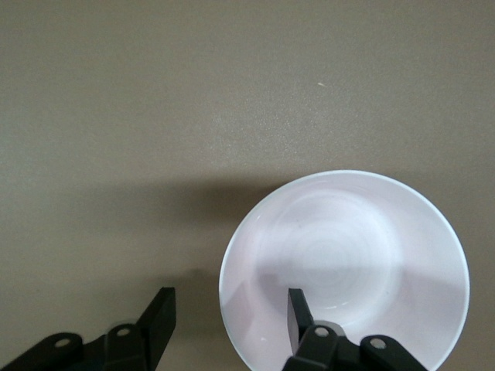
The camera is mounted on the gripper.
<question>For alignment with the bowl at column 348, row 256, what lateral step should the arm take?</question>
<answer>0.072 m to the right</answer>
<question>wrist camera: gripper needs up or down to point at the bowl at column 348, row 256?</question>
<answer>up</answer>
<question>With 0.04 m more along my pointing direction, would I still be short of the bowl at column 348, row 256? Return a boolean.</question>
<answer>false</answer>
